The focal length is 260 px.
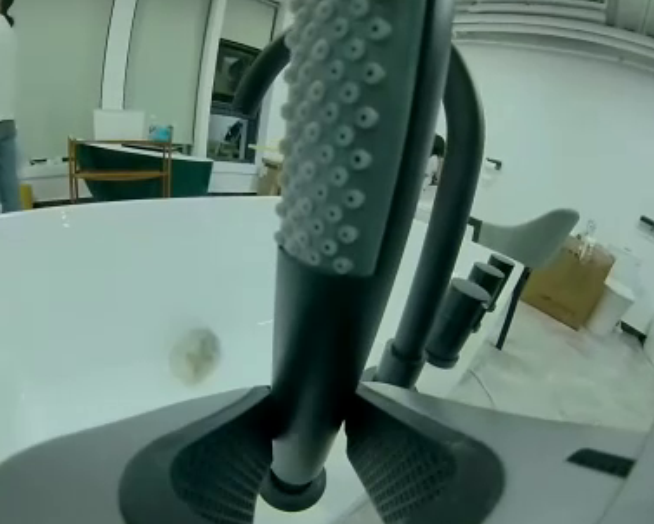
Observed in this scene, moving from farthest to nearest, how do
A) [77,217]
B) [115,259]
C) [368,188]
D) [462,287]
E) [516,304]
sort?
[516,304]
[115,259]
[77,217]
[462,287]
[368,188]

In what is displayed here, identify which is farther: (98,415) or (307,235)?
(98,415)

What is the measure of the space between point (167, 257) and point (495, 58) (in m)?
3.656

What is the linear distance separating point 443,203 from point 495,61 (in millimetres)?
3573

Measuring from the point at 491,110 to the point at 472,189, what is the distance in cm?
335.2

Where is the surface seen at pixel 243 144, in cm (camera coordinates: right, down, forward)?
(-104.1, -150.3, 306.9)

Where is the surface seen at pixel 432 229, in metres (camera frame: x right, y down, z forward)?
(0.070, -0.021, 0.168)

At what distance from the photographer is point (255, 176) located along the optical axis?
126.43 inches

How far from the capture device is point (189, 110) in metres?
2.399

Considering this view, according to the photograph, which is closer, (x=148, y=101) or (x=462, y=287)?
(x=462, y=287)

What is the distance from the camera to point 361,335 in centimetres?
7.1

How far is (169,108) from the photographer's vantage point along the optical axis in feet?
7.341

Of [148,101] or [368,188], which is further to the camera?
[148,101]

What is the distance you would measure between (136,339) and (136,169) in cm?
165.6

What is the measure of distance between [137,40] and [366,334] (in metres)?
3.242

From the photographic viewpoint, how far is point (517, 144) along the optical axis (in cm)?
239.5

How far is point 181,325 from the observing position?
688 mm

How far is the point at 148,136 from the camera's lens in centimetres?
144.2

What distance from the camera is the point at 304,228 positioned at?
0.206 feet

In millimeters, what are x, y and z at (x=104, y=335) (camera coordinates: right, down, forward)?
(-577, 196, 535)

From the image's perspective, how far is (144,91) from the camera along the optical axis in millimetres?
1980

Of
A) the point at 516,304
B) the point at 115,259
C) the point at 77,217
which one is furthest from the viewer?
the point at 516,304

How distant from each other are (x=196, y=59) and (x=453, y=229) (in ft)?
10.800
